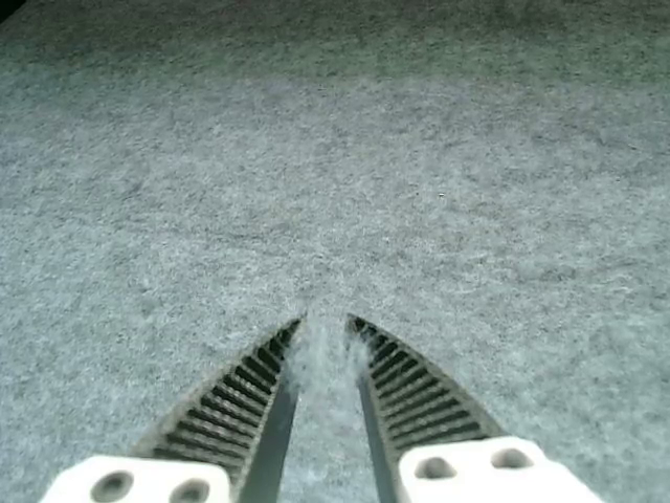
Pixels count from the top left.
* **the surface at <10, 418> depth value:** 21 centimeters
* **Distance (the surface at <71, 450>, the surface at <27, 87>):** 31 centimeters
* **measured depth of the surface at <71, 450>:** 19 centimeters
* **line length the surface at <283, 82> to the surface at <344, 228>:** 14 centimeters
